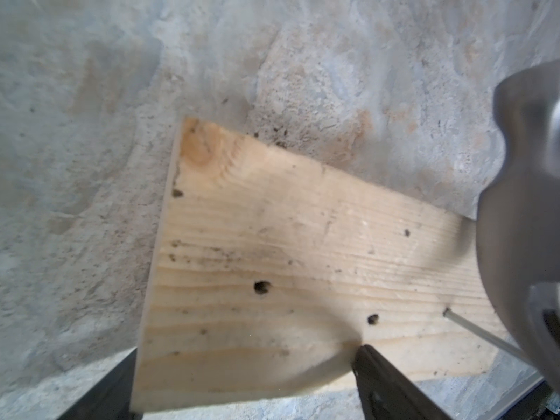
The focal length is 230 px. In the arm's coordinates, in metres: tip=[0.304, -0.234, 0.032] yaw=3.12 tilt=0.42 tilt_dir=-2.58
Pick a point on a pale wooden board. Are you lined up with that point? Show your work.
Pale wooden board: at (356, 251)
Going straight down, the gripper lands at: (254, 353)
Offset right in the picture ≈ 0.034 m
Offset up in the picture ≈ 0.041 m
Picture right, in the arm's axes = (cos(yaw), sin(yaw)) = (cos(3.12), sin(3.12)) = (-1.000, 0.022)
Picture up, in the arm's axes = (-sin(yaw), cos(yaw)) = (-0.022, -1.000)
Move = offset right · picture right + offset up · picture up = 0.034 · (-1.000, 0.022) + 0.041 · (-0.022, -1.000) = (-0.035, -0.040) m
Goal = tip + move = (0.304, -0.234) + (-0.035, -0.040) = (0.269, -0.274) m
Distance to move = √((-0.035)² + (-0.040)²) = 0.053 m
Lined up (within 0.02 m)? 0.053 ≥ 0.02, so no
